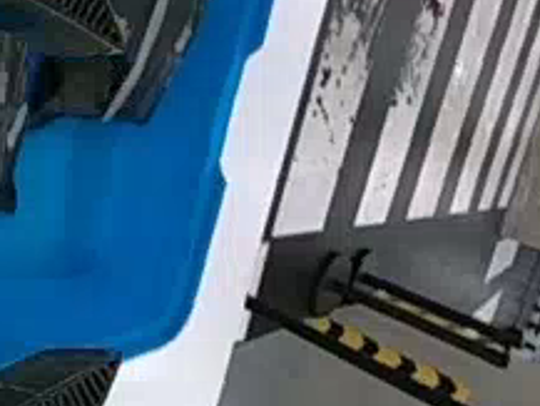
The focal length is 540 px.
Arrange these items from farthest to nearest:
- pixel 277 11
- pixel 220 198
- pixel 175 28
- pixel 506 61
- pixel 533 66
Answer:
pixel 533 66 → pixel 506 61 → pixel 277 11 → pixel 220 198 → pixel 175 28

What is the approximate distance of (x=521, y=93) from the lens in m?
4.74

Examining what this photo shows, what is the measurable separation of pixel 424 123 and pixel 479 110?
3.439 feet

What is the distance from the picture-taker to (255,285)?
6.879 ft

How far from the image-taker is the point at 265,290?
2185 millimetres

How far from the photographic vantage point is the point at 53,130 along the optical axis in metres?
0.34

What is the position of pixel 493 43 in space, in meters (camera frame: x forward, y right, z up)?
(3.594, 1.551, 1.105)

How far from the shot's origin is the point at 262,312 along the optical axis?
187.0 centimetres

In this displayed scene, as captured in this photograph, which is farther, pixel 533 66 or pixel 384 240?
pixel 533 66

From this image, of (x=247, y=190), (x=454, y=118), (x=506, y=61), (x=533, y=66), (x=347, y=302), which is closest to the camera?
(x=247, y=190)

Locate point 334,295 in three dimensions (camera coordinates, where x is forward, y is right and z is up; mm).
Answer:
(2687, 329, -461)

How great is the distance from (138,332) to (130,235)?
0.218 ft

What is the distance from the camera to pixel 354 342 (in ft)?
8.27

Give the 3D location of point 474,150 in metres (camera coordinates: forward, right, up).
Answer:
(4.070, 1.591, 0.408)

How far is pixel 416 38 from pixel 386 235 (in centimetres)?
113.5

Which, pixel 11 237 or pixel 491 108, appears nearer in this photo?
pixel 11 237

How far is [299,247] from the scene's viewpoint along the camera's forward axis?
2.30m

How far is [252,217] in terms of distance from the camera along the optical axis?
54.6 cm

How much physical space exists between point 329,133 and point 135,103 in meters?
1.89

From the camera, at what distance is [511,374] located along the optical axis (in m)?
2.52

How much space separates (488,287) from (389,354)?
501.3 cm

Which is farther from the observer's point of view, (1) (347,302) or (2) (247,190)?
(1) (347,302)

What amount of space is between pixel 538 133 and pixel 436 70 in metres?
3.94
